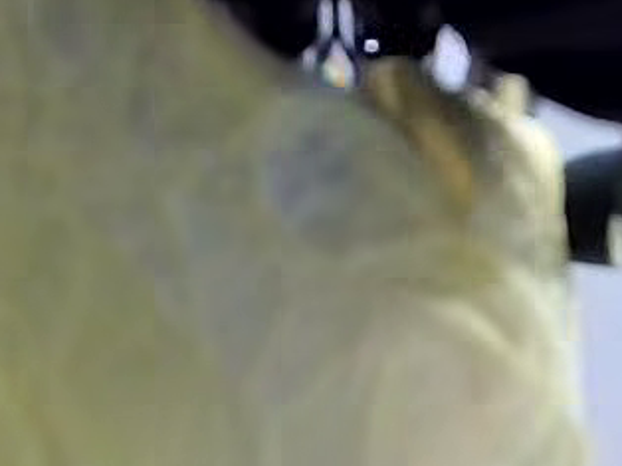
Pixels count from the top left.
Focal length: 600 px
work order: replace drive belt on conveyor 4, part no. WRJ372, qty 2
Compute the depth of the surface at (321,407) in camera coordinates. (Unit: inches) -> Around 3.3 inches.
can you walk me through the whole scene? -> a blurry, yellowish-green, cloudy surface takes up most of the view, with a brownish-orange streak toward the upper right. there's something black with bright shiny highlights along the top, and another dark piece at the right edge against a pale background.
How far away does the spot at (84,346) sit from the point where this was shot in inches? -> Around 3.2 inches.
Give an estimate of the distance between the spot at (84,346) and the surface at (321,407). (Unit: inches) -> Around 1.3 inches.
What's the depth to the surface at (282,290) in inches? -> Around 3.3 inches.
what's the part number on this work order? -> WRJ372
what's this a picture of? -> it's a very blurry close-up of a pale yellowish, cloudy-looking object with dark shiny parts at the top and a dark piece on the right.
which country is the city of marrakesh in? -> morocco
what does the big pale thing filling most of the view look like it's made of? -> maybe thin, cloudy plastic
